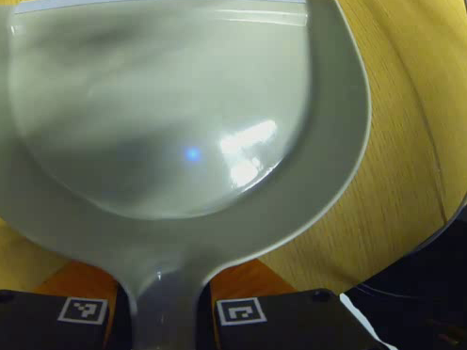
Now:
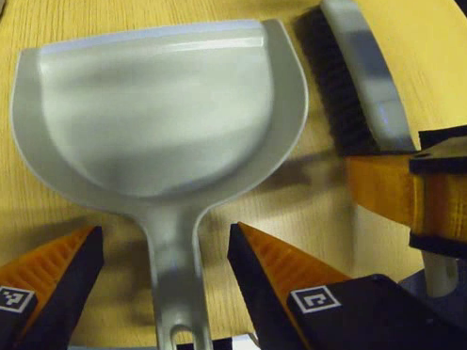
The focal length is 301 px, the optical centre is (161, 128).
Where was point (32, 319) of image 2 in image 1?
on the gripper
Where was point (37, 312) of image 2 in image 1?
on the gripper
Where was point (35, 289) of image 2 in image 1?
on the gripper
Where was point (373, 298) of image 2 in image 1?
on the gripper
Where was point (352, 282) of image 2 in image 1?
on the gripper
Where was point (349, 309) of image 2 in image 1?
on the gripper
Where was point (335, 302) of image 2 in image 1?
on the gripper
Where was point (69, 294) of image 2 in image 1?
on the gripper
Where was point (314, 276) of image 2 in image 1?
on the gripper
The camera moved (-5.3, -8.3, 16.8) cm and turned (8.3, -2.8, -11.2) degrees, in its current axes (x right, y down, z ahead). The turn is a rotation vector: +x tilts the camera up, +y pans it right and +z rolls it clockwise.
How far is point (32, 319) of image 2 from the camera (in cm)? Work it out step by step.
Same point in image 1: it moves with the camera, so can't triangulate
Depth ≈ 6.6 cm
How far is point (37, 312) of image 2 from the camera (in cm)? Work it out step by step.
Same point in image 1: it moves with the camera, so can't triangulate
Depth ≈ 7.0 cm
